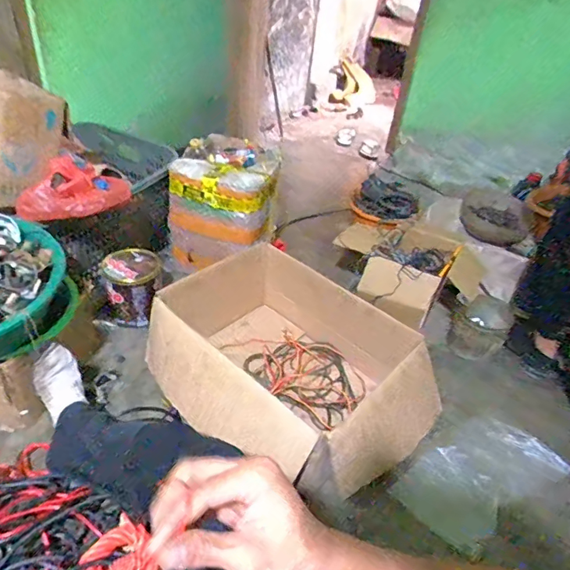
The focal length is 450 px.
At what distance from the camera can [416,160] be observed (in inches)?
83.70

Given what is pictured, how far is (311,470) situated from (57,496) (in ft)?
1.458

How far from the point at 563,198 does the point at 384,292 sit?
25.10 inches

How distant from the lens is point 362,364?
43.70 inches

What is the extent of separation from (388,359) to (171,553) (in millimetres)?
829

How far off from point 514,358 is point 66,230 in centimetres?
112.7

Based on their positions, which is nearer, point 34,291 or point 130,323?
point 34,291

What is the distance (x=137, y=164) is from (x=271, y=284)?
0.615 meters

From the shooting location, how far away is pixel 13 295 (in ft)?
2.530

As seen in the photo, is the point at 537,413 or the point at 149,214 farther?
the point at 149,214

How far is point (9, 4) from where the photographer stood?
3.804ft

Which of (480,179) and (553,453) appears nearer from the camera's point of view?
(553,453)

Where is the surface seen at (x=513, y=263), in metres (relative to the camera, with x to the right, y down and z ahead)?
(0.674, -0.064, 1.340)

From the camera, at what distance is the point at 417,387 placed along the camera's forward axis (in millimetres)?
945

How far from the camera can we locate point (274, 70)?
2.697 metres

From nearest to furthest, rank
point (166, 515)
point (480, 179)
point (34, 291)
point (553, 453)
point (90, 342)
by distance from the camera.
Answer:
point (166, 515) → point (34, 291) → point (553, 453) → point (90, 342) → point (480, 179)

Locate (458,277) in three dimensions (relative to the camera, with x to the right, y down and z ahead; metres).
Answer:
(0.523, -0.024, 1.366)

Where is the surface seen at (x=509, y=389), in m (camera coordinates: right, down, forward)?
(0.515, 0.241, 1.043)

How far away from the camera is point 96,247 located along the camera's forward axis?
1146mm

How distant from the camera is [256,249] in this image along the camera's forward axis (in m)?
1.148

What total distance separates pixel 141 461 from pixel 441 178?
1671 millimetres

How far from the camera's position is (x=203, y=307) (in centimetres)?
124.7

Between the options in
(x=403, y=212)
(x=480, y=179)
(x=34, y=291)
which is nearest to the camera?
(x=34, y=291)
